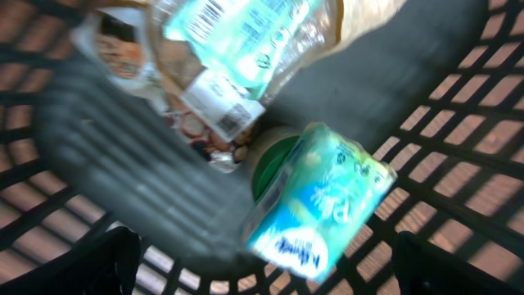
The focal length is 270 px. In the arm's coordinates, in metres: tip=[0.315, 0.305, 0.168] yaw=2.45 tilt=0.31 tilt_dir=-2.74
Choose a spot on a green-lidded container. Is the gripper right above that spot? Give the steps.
Green-lidded container: at (273, 144)
Going straight down, the gripper lands at: (239, 160)
Error right in the picture: about 0.020 m
Error up in the picture: about 0.021 m
Picture right, in the arm's axes = (cos(yaw), sin(yaw)) = (cos(2.45), sin(2.45)) = (-0.770, 0.638)
Picture up, in the arm's axes = (-sin(yaw), cos(yaw)) = (-0.638, -0.770)
Move = error right * picture right + error up * picture up = 0.020 * (-0.770, 0.638) + 0.021 * (-0.638, -0.770) = (-0.029, -0.003) m
Goal = tip + move = (0.315, 0.305) + (-0.029, -0.003) = (0.286, 0.302) m
Distance to move = sqrt((-0.029)^2 + (-0.003)^2) = 0.029 m
Lined up (within 0.02 m)? 0.029 >= 0.02, so no
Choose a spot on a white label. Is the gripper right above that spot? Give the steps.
White label: at (215, 97)
Going straight down, the gripper lands at: (239, 160)
Error right in the picture: about -0.017 m
Error up in the picture: about 0.051 m
Picture right, in the arm's axes = (cos(yaw), sin(yaw)) = (cos(2.45), sin(2.45)) = (-0.770, 0.638)
Picture up, in the arm's axes = (-sin(yaw), cos(yaw)) = (-0.638, -0.770)
Move = error right * picture right + error up * picture up = -0.017 * (-0.770, 0.638) + 0.051 * (-0.638, -0.770) = (-0.019, -0.050) m
Goal = tip + move = (0.315, 0.305) + (-0.019, -0.050) = (0.296, 0.255) m
Distance to move = sqrt((-0.019)^2 + (-0.050)^2) = 0.053 m
Lined up (within 0.02 m)? 0.053 >= 0.02, so no
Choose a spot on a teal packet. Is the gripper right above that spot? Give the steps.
Teal packet: at (326, 189)
Going straight down, the gripper lands at: (239, 160)
Error right in the picture: about 0.038 m
Error up in the picture: about 0.007 m (as if seen from straight overhead; perspective puts the point's pixel below the landing spot)
Picture right, in the arm's axes = (cos(yaw), sin(yaw)) = (cos(2.45), sin(2.45)) = (-0.770, 0.638)
Picture up, in the arm's axes = (-sin(yaw), cos(yaw)) = (-0.638, -0.770)
Move = error right * picture right + error up * picture up = 0.038 * (-0.770, 0.638) + 0.007 * (-0.638, -0.770) = (-0.034, 0.019) m
Goal = tip + move = (0.315, 0.305) + (-0.034, 0.019) = (0.281, 0.324) m
Distance to move = sqrt((-0.034)^2 + 0.019^2) = 0.039 m
Lined up (within 0.02 m)? 0.039 >= 0.02, so no
